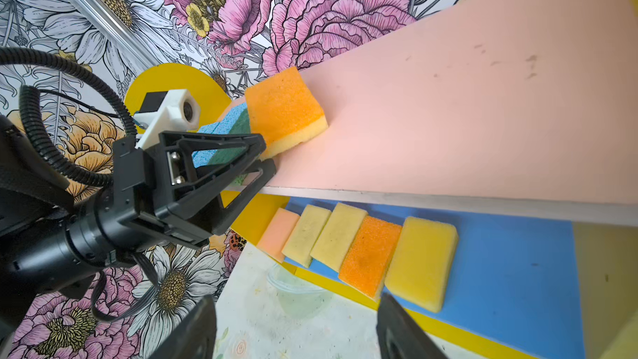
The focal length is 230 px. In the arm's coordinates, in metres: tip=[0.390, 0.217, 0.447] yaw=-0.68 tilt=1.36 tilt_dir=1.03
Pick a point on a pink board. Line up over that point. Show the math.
Pink board: pixel (485, 116)
Going straight down, the gripper lands at: (331, 331)
Offset right in the image ≈ 0.110 m
Offset up in the image ≈ 0.080 m
Image right, in the arm's axes = (cos(yaw), sin(yaw)) = (cos(-0.68), sin(-0.68)) = (0.778, -0.629)
Image up, in the arm's axes = (-sin(yaw), cos(yaw)) = (0.629, 0.778)
Move = offset right * image right + offset up * image up = 0.110 * (0.778, -0.629) + 0.080 * (0.629, 0.778) = (0.136, -0.007) m
Goal = tip + move = (0.390, 0.217) + (0.136, -0.007) = (0.526, 0.210) m
Distance to move = sqrt(0.136^2 + (-0.007)^2) = 0.136 m
Lined up already (within 0.02 m)? 0.136 >= 0.02, so no
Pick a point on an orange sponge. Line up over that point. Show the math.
Orange sponge: pixel (366, 262)
Going straight down, the gripper lands at: (331, 331)
Offset right in the image ≈ -0.038 m, ignoring height (the point only appears right of the landing spot because of the viewpoint)
Offset up in the image ≈ 0.157 m
Image right, in the arm's axes = (cos(yaw), sin(yaw)) = (cos(-0.68), sin(-0.68)) = (0.778, -0.629)
Image up, in the arm's axes = (-sin(yaw), cos(yaw)) = (0.629, 0.778)
Move = offset right * image right + offset up * image up = -0.038 * (0.778, -0.629) + 0.157 * (0.629, 0.778) = (0.069, 0.146) m
Goal = tip + move = (0.390, 0.217) + (0.069, 0.146) = (0.459, 0.363) m
Distance to move = sqrt(0.069^2 + 0.146^2) = 0.161 m
Lined up already (within 0.02 m)? 0.161 >= 0.02, so no
